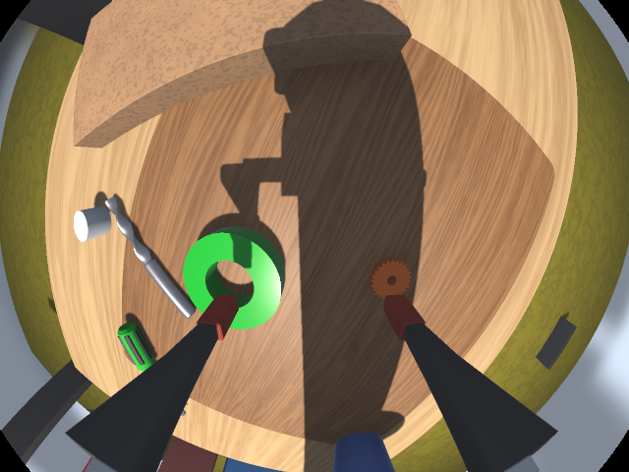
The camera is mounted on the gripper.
The spot at column 254, row 391 lies at roughly 17.5 cm from the camera.
Looking through the camera, the screwdriver near column 137, row 347 is about 14.8 cm away.
From the viewpoint of this photo, the gear near column 386, row 270 is 13.9 cm away.
For the box near column 213, row 51 versus the spot at column 315, row 253, closer to the camera is the box near column 213, row 51.
